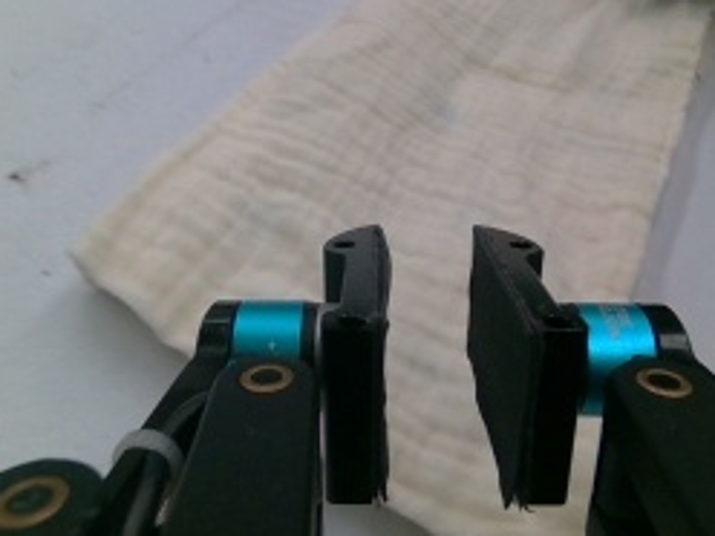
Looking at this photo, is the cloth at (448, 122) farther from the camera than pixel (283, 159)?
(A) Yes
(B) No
A
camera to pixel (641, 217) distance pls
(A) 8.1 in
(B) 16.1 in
A
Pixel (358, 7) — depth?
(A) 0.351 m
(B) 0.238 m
B
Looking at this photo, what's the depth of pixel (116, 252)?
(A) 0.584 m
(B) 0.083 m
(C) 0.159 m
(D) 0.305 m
C
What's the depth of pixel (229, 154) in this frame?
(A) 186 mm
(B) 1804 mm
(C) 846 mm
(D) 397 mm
A
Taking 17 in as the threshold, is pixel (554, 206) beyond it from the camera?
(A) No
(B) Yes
A
